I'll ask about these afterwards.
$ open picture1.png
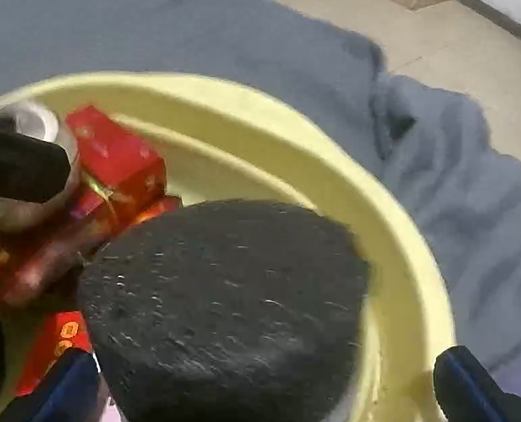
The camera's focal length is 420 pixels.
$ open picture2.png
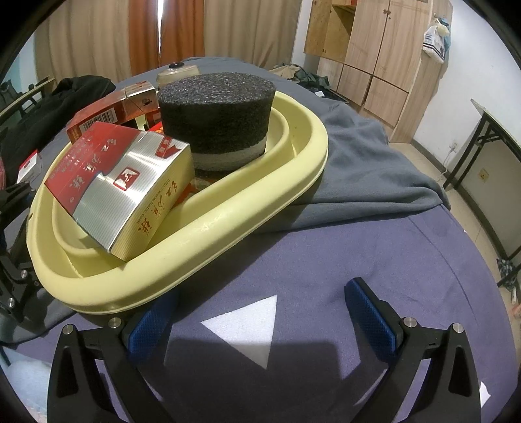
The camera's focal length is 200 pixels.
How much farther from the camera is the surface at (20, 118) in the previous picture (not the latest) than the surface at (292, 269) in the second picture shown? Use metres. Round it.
0.03
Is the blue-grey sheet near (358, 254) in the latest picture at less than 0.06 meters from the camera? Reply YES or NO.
NO
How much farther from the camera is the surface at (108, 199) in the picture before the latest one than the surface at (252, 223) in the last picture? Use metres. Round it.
0.07
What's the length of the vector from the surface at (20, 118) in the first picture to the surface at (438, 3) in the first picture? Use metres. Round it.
1.83
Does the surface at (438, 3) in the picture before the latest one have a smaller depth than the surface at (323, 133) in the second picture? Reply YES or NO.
NO
